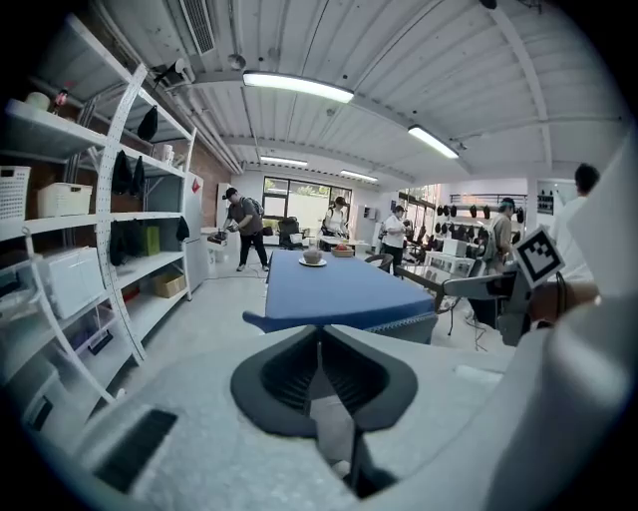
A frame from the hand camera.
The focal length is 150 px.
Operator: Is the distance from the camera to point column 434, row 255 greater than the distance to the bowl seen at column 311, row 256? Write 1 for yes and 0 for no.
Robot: 1
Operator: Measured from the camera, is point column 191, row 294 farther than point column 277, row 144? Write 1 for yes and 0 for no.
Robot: 0
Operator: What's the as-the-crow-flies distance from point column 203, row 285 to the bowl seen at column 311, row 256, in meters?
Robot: 2.07
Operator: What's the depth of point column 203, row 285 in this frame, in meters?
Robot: 1.90
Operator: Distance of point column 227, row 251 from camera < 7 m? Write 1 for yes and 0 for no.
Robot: 1
